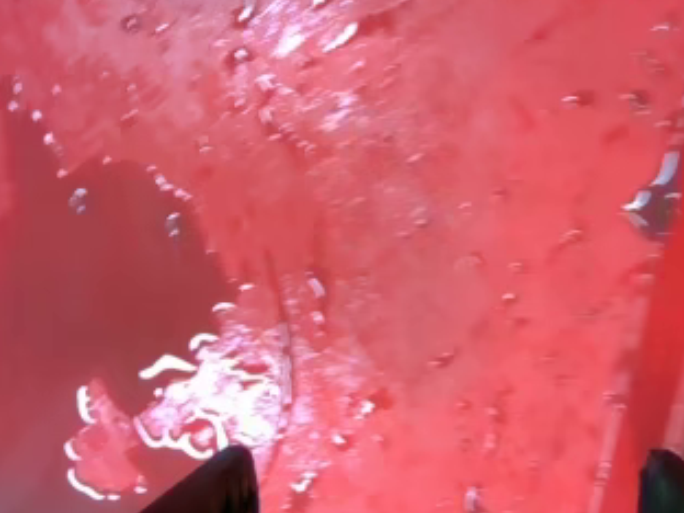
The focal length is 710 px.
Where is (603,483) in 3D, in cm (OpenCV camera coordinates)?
(6.1, 5.3, 16.2)

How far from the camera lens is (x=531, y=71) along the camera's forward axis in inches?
5.81

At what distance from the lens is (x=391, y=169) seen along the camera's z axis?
166 mm

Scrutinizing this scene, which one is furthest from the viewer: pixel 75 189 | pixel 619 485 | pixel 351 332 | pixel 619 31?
pixel 75 189

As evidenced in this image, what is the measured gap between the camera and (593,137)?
0.477ft

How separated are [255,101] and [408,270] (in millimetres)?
56

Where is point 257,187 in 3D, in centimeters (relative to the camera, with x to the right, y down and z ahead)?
(-2.0, -1.7, 18.2)

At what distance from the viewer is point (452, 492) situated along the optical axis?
0.18 m

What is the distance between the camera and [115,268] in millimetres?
207

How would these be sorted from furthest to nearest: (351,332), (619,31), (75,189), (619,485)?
1. (75,189)
2. (351,332)
3. (619,485)
4. (619,31)

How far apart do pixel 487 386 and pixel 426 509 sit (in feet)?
0.13

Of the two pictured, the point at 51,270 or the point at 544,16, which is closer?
the point at 544,16

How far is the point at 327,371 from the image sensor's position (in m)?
0.19

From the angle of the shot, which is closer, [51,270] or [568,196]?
[568,196]

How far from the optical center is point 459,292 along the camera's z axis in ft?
0.55

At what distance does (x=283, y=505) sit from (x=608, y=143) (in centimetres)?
13.0

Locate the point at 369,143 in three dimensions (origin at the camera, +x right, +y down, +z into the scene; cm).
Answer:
(0.7, -2.7, 16.7)

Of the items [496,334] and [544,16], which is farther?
[496,334]

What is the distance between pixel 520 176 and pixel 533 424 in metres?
0.06

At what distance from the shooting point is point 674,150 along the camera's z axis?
13.9cm

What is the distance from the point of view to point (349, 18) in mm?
162

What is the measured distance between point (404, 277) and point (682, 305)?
64mm

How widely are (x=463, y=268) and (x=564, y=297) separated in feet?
0.08
